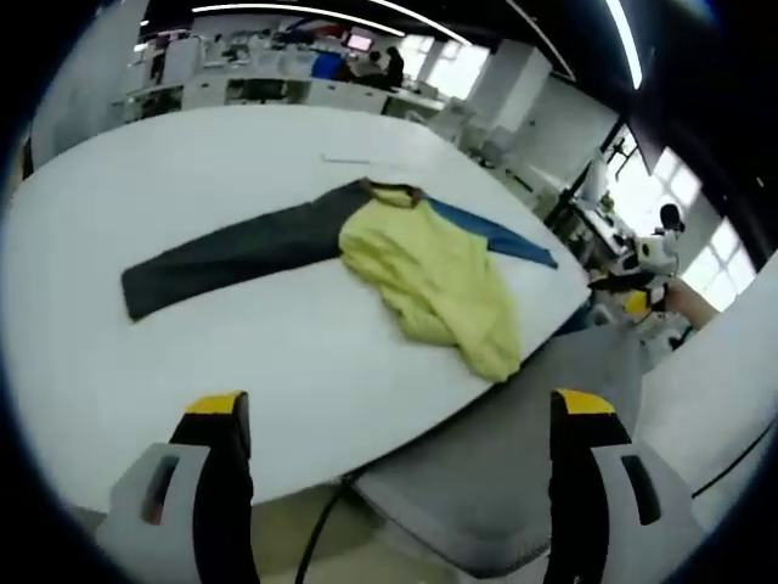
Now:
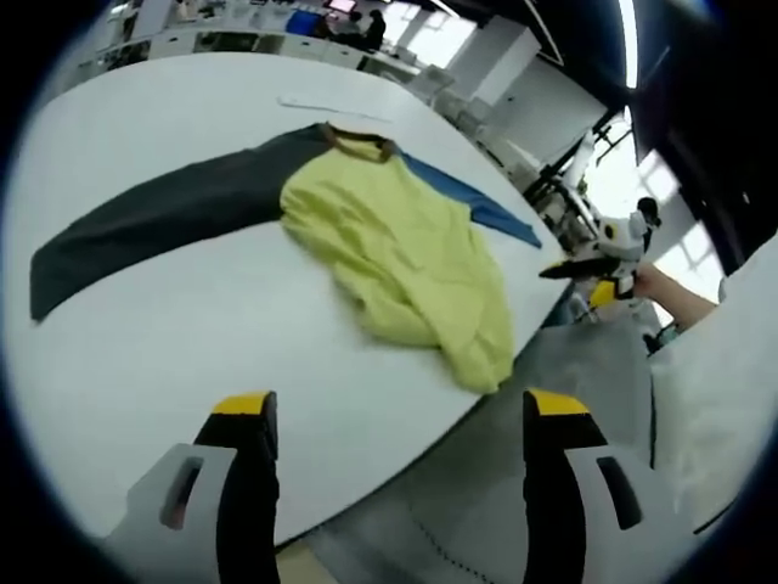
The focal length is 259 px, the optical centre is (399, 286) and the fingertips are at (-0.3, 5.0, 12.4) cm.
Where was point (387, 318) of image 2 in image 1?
[420, 324]
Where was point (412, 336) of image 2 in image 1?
[438, 337]
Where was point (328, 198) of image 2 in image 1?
[372, 240]
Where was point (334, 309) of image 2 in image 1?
[382, 317]
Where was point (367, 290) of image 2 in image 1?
[405, 304]
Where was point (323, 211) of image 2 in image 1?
[369, 249]
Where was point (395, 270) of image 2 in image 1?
[424, 291]
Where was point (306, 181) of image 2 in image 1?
[355, 228]
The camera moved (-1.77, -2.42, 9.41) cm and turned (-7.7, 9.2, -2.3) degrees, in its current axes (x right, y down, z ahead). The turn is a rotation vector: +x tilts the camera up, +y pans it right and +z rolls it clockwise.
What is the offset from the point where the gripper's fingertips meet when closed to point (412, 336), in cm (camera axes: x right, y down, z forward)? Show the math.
Same point in image 1: (438, 337)
Lens distortion: small
With the camera's turn undone = (438, 337) rotated by (7.7, -9.2, 2.3) degrees = (394, 302)
Shift in y = 302 - 336 = -34 px
Pixels from centre = 302 - 286 = 16 px
Depth = (focal length * move down - pixels from centre * move ahead) / shift = (259 * (-2.42) - 16 * 9.41) / (-34) = (-626.78 - 150.56) / (-34) = -777.34 / (-34) = 22.9 cm
Right of the camera = (x - centre x) * depth / focal length = (412 - 399) * 22.9 / 259 = 1.1 cm
Down from the camera = (y - centre y) * depth / focal length = (336 - 286) * 22.9 / 259 = 4.4 cm
Offset = (right, down, depth) - fingertips = (1.1, 4.4, 22.9) - (-0.3, 5.0, 12.4) = (1.4, -0.6, 10.5) cm
If I closed now, would that point be between the fingertips? no
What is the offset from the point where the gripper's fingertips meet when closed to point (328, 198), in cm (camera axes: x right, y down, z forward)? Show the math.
Same point in image 1: (372, 240)
Lens distortion: small
With the camera's turn undone = (372, 240) rotated by (7.7, -9.2, 2.3) degrees = (330, 199)
Shift in x = 330 - 328 = 2 px, too small to triangulate
Estimated depth ~ 25.7 cm
Right of the camera ~ -7.5 cm
Down from the camera ~ -9.3 cm
Offset = (right, down, depth) - fingertips = (-7.5, -9.3, 25.7) - (-0.3, 5.0, 12.4) = (-7.2, -14.3, 13.3) cm
If I closed now, would that point be between the fingertips? no
